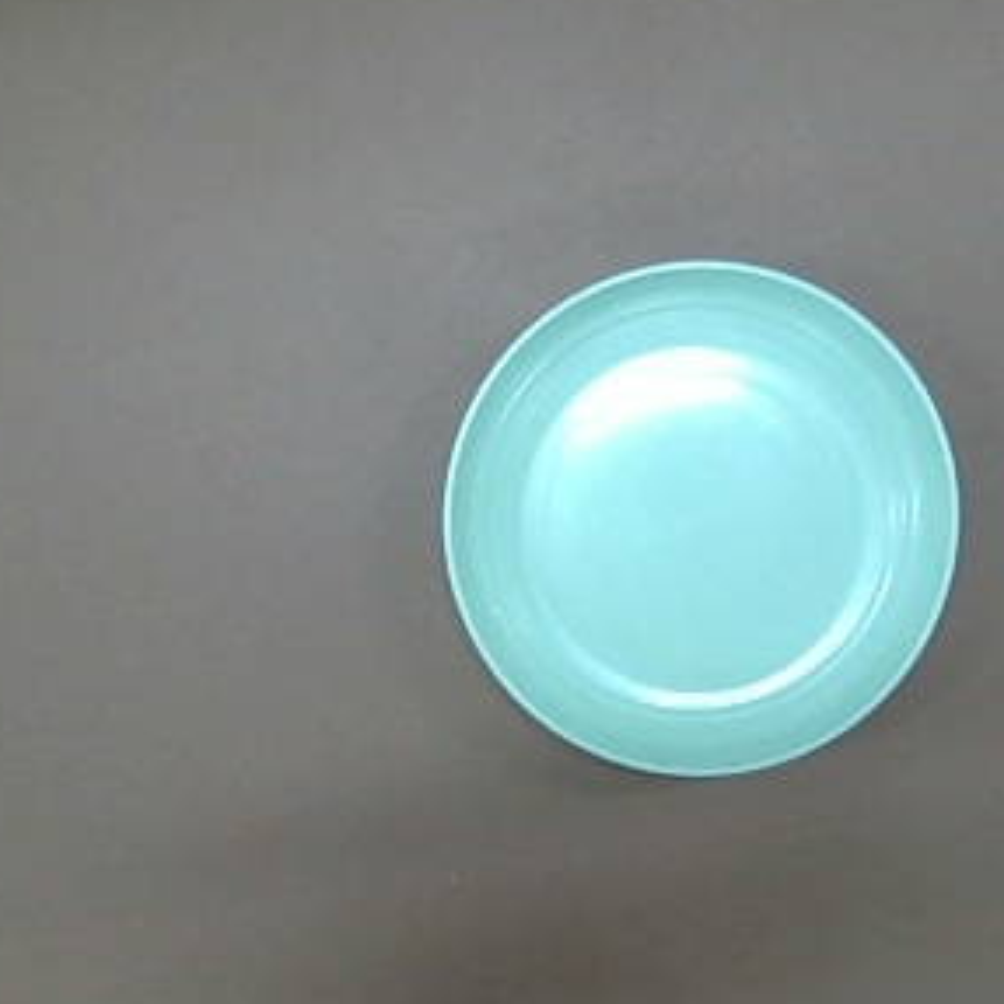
Quick one: is the green plate under 400 millimeters wide? Yes.
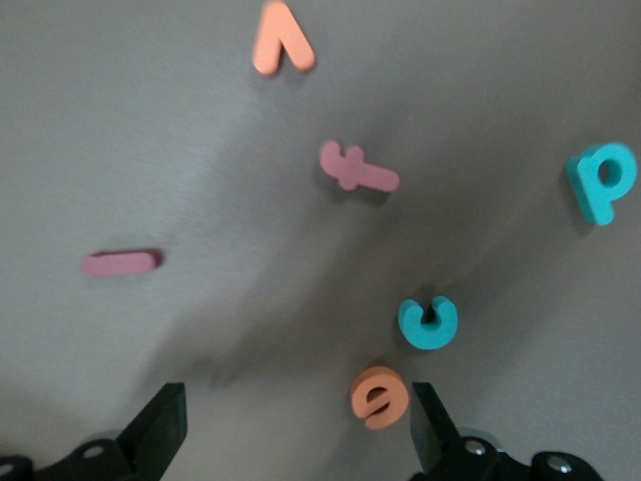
Quick one: is the small orange foam letter near (379, 393) under 60 millimeters wide? Yes.
